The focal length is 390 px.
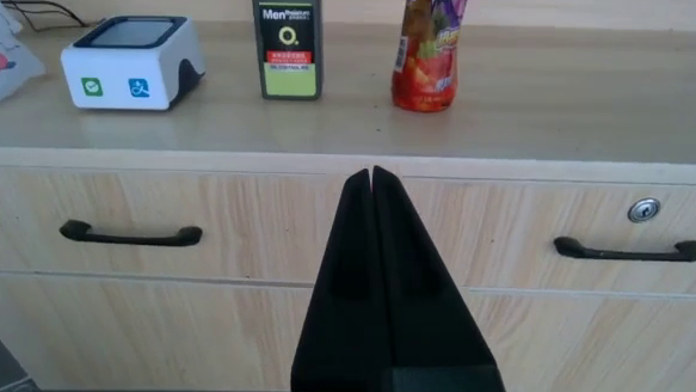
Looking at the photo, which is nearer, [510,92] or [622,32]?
[510,92]

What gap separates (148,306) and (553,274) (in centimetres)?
44.9

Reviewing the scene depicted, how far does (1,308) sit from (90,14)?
1.866ft

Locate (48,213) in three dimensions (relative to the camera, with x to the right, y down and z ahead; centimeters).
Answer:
(-28.9, 1.7, 36.7)

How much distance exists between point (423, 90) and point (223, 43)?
342 millimetres

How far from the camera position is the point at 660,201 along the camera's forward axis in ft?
1.095

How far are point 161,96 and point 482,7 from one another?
1.932ft

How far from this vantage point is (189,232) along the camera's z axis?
36.8 centimetres

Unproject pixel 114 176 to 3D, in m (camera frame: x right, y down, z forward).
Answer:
(-0.206, -0.017, 0.337)

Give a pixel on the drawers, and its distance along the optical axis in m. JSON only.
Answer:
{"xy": [203, 269], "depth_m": 0.407}

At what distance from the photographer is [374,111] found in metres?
0.396

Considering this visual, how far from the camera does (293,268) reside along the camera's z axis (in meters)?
0.401

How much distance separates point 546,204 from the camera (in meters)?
0.343

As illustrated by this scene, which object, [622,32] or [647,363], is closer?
[647,363]

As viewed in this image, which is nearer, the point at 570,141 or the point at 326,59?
the point at 570,141

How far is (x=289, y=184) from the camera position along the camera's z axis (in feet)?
1.099

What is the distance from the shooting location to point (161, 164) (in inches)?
12.90

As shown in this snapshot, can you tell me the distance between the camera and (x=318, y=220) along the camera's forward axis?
1.184ft
